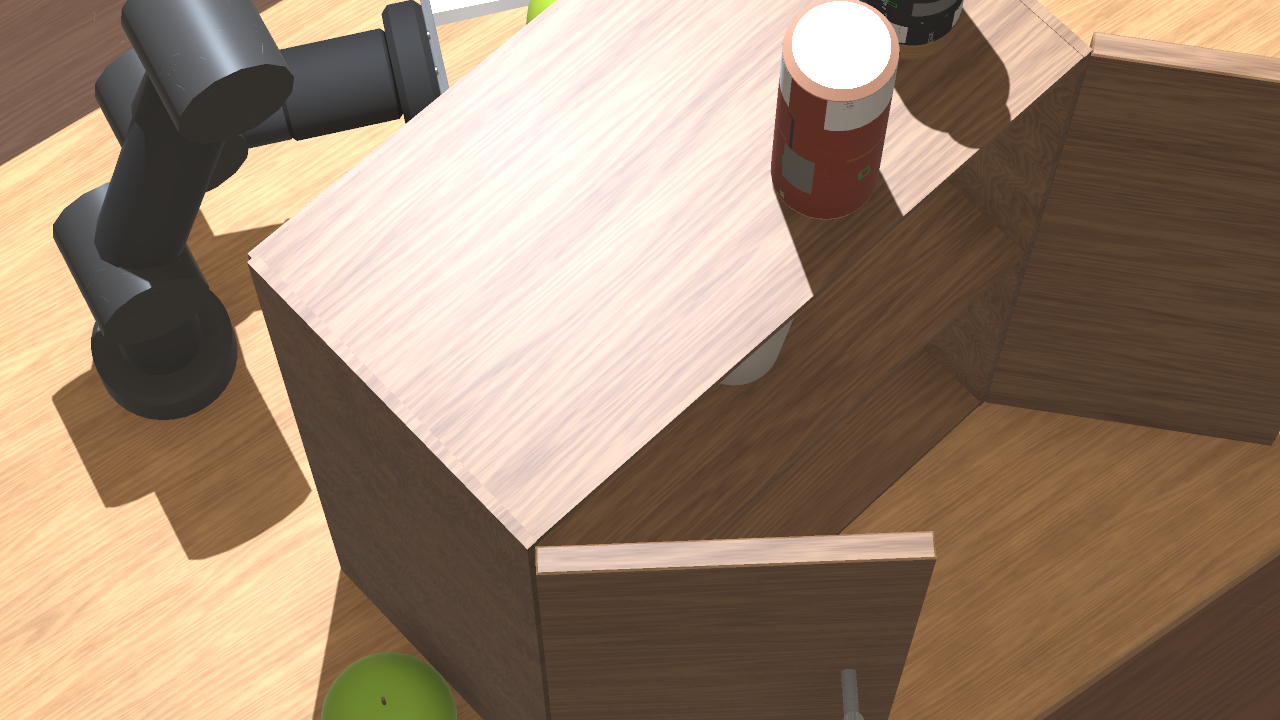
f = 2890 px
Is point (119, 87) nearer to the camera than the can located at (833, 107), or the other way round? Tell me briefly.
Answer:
I'd say the can located at (833, 107).
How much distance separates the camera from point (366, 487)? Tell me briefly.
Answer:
It's about 1.58 m away.
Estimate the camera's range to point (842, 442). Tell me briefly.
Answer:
1.89 m or so.
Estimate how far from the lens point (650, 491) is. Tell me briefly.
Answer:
I'd estimate 1.62 m.
